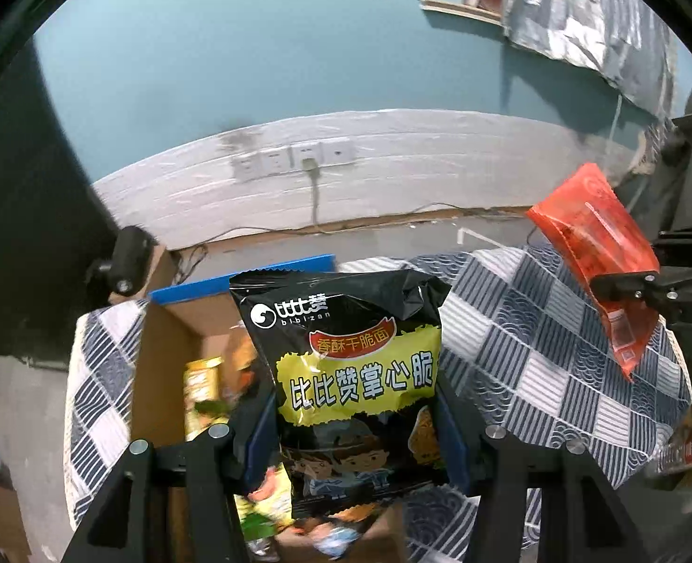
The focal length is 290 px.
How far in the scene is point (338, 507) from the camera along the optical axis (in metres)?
0.097

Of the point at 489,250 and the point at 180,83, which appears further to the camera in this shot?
the point at 180,83

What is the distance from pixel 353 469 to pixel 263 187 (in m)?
0.840

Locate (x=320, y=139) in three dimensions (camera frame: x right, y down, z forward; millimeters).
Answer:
(-71, -386, 716)

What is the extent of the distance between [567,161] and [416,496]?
1.162 m

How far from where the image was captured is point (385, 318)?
0.330ft

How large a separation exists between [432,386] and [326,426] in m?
0.041

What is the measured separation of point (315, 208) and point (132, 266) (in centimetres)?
62.3

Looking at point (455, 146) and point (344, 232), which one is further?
point (344, 232)

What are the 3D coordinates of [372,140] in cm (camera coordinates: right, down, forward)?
(7.0, -39.3, 73.5)

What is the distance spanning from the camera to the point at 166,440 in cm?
23.2

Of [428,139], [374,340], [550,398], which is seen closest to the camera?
[374,340]

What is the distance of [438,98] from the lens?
633 millimetres

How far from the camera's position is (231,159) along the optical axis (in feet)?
2.345

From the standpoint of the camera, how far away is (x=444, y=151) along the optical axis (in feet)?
2.546

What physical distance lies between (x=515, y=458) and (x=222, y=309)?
0.330 metres

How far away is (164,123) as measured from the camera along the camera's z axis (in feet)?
1.881

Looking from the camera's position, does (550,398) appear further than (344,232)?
No

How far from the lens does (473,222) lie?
981 millimetres

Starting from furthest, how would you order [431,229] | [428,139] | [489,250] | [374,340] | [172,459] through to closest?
[431,229] > [428,139] > [489,250] > [374,340] > [172,459]

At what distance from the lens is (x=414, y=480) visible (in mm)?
98

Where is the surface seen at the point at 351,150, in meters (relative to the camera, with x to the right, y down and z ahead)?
(0.014, -0.368, 0.757)

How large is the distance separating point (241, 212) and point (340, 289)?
86.8 cm
